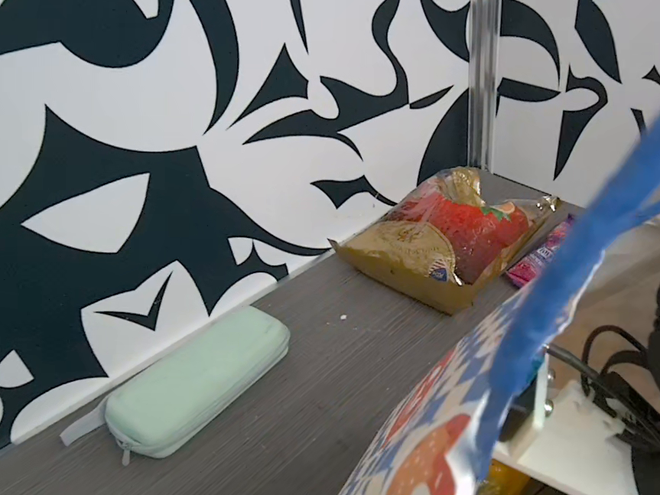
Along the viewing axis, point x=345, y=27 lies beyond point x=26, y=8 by 0.20 meters.
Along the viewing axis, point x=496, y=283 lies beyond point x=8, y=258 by 0.09 meters.
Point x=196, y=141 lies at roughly 0.60 meters from the camera.
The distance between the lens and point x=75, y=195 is 0.55 meters.
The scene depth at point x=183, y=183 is 0.61 meters.
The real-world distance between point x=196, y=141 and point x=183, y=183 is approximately 0.04 meters.
